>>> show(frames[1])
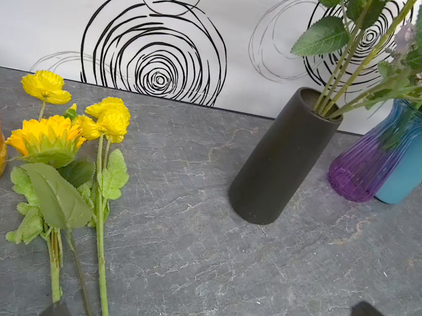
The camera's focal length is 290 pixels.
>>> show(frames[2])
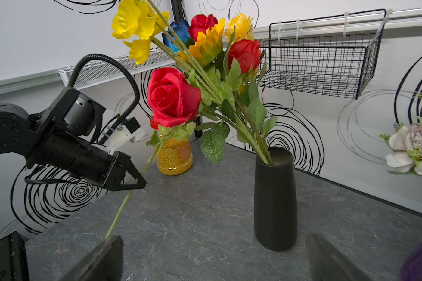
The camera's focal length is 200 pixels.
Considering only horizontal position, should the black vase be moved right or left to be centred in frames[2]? left
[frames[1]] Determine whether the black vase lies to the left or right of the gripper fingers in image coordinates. right
